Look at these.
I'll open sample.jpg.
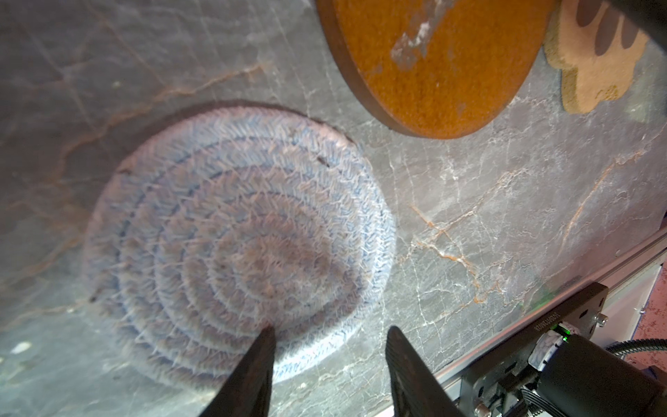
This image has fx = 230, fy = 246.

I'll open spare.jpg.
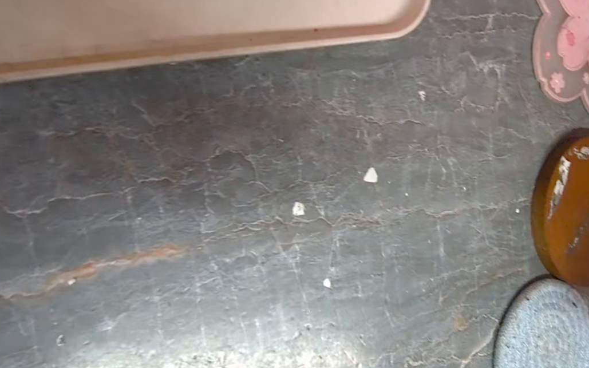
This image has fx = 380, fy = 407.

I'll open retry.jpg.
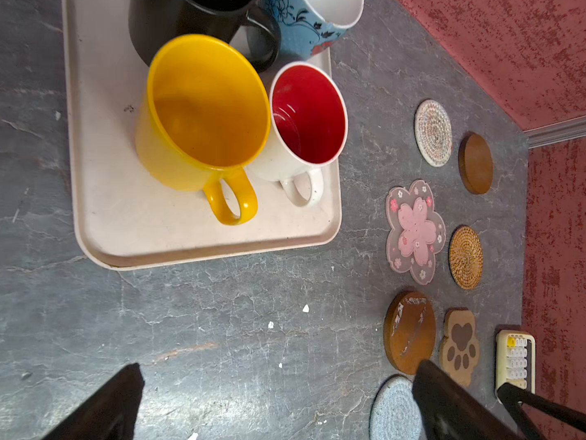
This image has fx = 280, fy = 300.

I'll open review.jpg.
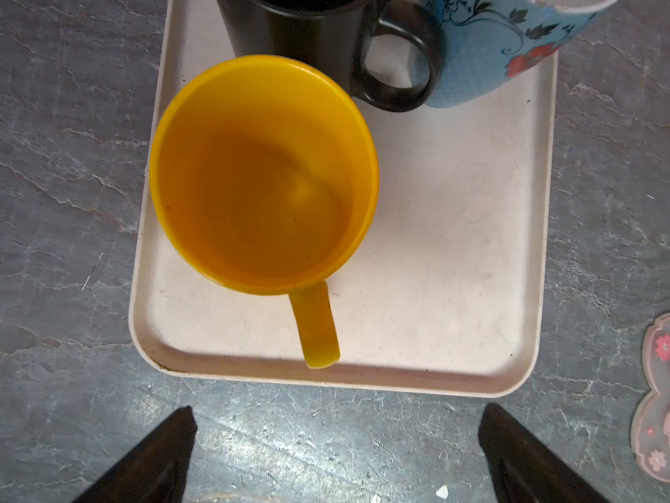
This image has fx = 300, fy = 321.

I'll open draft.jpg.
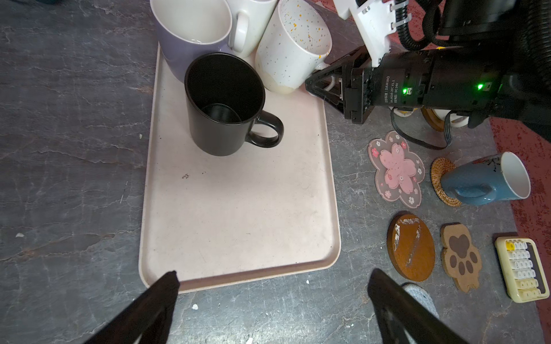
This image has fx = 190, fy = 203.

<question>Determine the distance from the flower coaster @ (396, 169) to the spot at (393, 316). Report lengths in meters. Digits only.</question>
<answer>0.387</answer>
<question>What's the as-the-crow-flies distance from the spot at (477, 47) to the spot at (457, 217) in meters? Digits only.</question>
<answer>0.395</answer>
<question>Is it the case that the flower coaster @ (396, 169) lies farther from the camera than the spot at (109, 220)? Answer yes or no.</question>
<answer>Yes</answer>
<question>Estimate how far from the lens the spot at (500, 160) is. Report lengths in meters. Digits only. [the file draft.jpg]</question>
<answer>0.339</answer>
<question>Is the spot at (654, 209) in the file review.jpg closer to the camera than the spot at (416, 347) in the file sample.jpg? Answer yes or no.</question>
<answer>No</answer>
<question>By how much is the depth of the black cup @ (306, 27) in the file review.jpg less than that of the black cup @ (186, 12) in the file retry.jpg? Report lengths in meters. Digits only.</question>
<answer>0.059</answer>
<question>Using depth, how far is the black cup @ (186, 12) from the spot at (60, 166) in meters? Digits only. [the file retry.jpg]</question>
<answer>0.144</answer>
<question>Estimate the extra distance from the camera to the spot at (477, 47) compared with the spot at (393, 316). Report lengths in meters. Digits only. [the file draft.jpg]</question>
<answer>0.103</answer>
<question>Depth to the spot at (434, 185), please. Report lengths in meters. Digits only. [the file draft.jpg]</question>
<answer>0.428</answer>
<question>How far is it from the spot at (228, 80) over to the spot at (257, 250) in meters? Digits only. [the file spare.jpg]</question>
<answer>0.082</answer>
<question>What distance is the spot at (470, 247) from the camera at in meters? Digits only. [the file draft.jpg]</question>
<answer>0.416</answer>
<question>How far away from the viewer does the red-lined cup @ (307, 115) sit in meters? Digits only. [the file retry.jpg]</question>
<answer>0.293</answer>
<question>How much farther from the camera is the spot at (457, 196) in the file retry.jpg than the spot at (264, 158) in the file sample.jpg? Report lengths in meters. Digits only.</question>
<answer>0.450</answer>
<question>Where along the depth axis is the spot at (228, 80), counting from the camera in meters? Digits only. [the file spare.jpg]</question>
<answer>0.197</answer>
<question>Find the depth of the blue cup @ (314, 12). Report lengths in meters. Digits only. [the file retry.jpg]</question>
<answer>0.218</answer>
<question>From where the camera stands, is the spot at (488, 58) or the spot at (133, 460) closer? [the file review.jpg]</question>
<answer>spot at (133, 460)</answer>
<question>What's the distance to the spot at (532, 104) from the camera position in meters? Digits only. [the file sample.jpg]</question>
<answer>0.131</answer>
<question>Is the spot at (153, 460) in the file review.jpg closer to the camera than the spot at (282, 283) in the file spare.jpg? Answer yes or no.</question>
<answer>Yes</answer>
